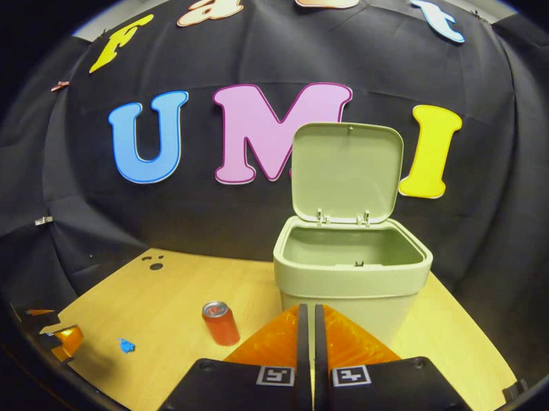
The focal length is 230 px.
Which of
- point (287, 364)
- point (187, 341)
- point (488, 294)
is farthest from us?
point (488, 294)

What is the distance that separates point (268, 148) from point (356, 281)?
0.433 metres

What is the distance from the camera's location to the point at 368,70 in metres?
0.417

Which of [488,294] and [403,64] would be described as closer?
[403,64]

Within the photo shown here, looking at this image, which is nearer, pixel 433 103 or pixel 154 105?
pixel 433 103

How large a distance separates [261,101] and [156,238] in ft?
2.205

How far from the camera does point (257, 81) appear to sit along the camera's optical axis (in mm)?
476

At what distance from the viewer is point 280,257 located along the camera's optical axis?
0.791 feet

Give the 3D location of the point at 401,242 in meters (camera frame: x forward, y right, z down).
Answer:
(0.309, 0.201, 0.066)

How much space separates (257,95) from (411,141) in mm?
415

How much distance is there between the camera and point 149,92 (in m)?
0.504

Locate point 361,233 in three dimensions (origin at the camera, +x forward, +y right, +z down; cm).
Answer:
(38.0, 15.9, 5.8)

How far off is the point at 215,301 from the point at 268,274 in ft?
0.988

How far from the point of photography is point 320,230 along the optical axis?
1.294ft

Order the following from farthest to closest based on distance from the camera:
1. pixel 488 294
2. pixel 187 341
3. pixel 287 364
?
pixel 488 294, pixel 187 341, pixel 287 364

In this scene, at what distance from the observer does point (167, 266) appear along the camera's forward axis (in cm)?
73.5

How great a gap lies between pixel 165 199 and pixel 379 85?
0.726m

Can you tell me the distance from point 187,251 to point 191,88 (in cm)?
64.3

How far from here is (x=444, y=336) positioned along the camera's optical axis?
0.296 meters

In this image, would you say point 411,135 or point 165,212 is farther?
point 165,212

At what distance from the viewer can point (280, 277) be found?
0.236 m

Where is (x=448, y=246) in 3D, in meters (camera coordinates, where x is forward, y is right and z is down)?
(0.570, 0.583, 0.155)

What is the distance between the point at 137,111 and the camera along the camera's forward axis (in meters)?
0.524
